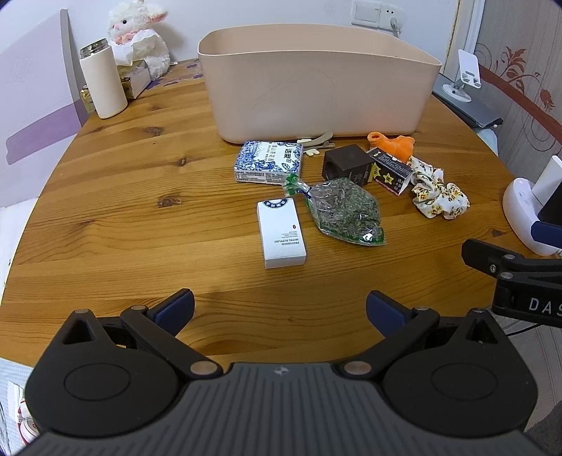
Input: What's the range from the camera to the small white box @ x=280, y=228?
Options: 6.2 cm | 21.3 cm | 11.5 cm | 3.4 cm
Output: 21.3 cm
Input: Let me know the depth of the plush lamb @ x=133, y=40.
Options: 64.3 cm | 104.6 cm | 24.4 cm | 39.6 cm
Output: 39.6 cm
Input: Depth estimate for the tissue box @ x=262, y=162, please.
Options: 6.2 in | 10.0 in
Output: 10.0 in
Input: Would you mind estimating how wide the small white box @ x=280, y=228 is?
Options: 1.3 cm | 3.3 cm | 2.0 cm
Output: 3.3 cm
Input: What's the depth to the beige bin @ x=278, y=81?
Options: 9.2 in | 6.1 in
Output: 9.2 in
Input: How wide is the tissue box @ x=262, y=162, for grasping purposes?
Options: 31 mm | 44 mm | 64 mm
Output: 64 mm
